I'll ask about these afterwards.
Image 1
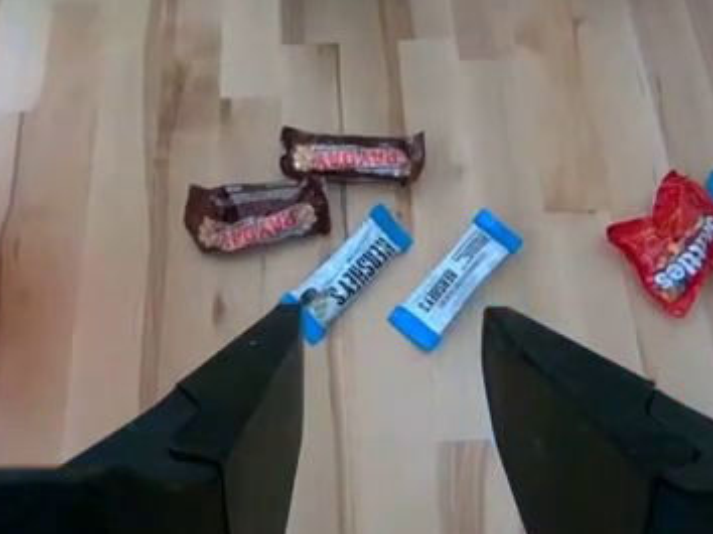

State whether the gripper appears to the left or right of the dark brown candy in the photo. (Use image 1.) right
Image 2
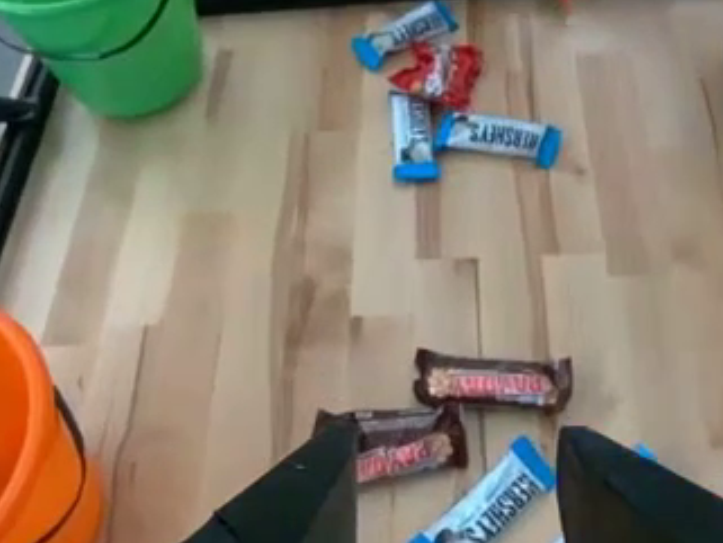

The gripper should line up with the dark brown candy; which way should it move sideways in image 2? right
